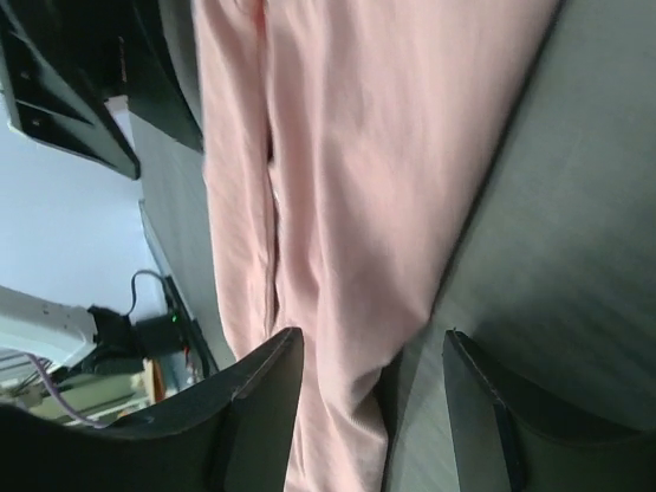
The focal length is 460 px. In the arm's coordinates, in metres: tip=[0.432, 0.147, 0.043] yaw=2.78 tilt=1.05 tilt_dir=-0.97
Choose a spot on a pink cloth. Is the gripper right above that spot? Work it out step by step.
Pink cloth: pixel (382, 99)
Going straight down, the gripper lands at: (426, 322)
Gap right in the image: about -0.016 m
Gap up in the image: about 0.073 m
Image right, in the arm's axes = (cos(yaw), sin(yaw)) = (cos(2.78), sin(2.78)) = (-0.935, 0.354)
Image up, in the arm's axes = (-sin(yaw), cos(yaw)) = (-0.354, -0.935)
Move = gap right * image right + gap up * image up = -0.016 * (-0.935, 0.354) + 0.073 * (-0.354, -0.935) = (-0.011, -0.074) m
Goal = tip + move = (0.432, 0.147) + (-0.011, -0.074) = (0.421, 0.073) m
Length of the move = sqrt((-0.011)^2 + (-0.074)^2) = 0.075 m
Lined up (within 0.02 m)? 0.075 >= 0.02, so no
